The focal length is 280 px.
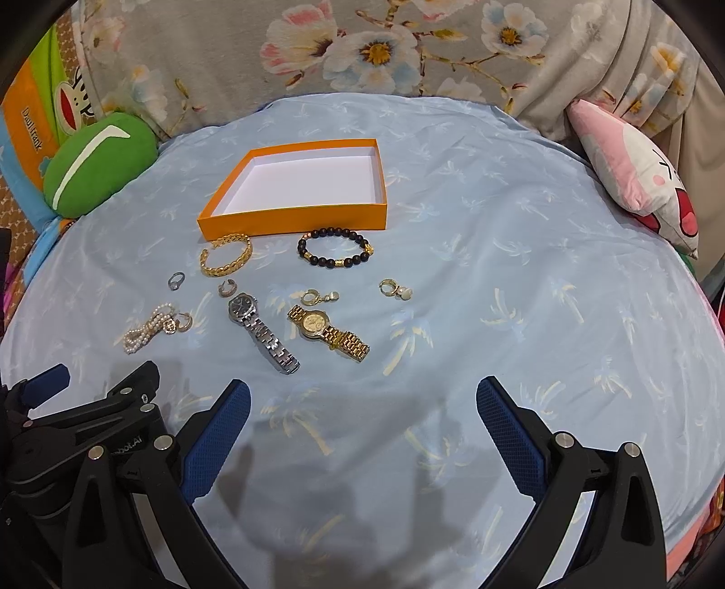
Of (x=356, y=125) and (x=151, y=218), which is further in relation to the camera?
(x=356, y=125)

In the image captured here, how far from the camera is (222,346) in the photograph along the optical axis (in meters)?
0.20

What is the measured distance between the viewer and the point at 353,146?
15.48 inches

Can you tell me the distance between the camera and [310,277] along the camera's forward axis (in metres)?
0.24

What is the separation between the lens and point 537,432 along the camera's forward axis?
7.0 cm

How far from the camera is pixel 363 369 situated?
0.19m

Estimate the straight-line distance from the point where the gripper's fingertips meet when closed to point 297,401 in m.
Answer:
0.07

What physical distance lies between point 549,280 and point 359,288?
0.629 ft

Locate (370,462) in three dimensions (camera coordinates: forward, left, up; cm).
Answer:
(14.9, -0.4, -9.4)

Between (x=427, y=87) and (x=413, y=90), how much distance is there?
3.6 cm

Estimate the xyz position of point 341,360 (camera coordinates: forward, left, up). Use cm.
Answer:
(19.4, 1.6, -3.9)

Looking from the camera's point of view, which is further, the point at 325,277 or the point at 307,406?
the point at 325,277

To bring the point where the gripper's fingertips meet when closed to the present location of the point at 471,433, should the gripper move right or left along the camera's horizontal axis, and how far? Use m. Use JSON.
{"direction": "right", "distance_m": 0.068}

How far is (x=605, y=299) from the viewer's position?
0.744ft

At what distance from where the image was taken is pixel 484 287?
233 millimetres

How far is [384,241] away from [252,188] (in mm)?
220

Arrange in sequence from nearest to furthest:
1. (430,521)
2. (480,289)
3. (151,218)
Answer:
(430,521) → (480,289) → (151,218)

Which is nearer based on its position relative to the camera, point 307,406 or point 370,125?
point 307,406

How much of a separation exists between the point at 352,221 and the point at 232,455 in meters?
0.23

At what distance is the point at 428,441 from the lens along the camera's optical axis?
157mm

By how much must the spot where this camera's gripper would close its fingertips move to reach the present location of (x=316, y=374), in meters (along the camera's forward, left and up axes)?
(0.058, 0.034, -0.011)

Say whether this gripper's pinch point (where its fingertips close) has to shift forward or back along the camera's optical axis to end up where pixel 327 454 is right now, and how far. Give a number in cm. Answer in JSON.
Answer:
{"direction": "forward", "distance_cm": 2.3}

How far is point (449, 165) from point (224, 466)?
449 millimetres

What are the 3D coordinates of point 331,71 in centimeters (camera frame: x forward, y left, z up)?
(47.1, 7.4, 53.0)

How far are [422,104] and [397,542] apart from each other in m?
0.71

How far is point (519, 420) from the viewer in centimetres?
7.8

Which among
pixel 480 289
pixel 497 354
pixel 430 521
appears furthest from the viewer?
pixel 480 289
